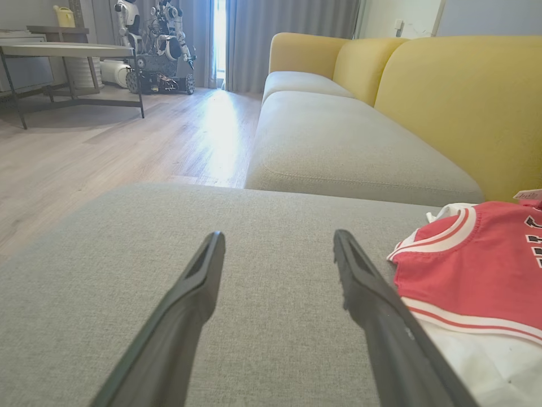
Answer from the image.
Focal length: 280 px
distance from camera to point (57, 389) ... 16.9 centimeters
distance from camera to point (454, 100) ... 83.8 centimeters
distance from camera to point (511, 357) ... 17.7 centimeters
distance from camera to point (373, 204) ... 42.4 centimeters
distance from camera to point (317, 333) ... 21.2 centimeters
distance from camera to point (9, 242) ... 81.6 centimeters
